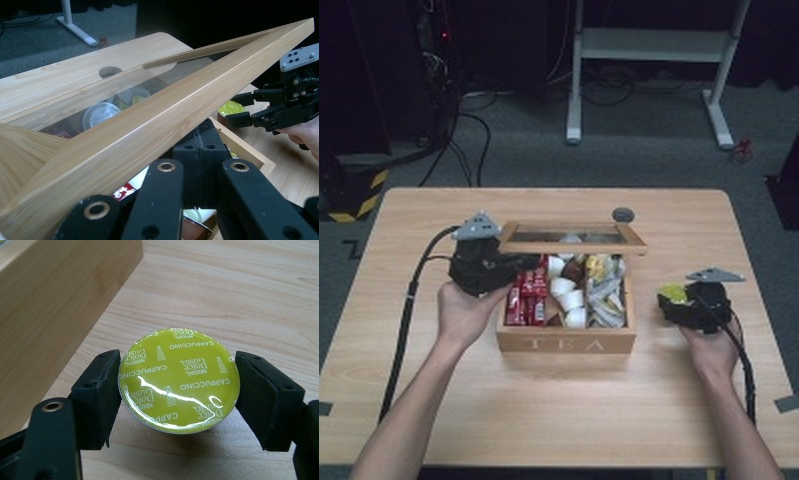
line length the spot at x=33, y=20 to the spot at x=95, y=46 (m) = 0.60
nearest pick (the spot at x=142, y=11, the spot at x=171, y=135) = spot at x=171, y=135
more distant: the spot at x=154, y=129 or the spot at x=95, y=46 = spot at x=95, y=46
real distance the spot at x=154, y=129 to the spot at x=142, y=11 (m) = 1.45
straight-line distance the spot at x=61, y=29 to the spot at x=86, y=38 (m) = 0.27
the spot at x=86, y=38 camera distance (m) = 1.69
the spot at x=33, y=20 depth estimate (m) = 1.80
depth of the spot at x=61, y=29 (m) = 1.78
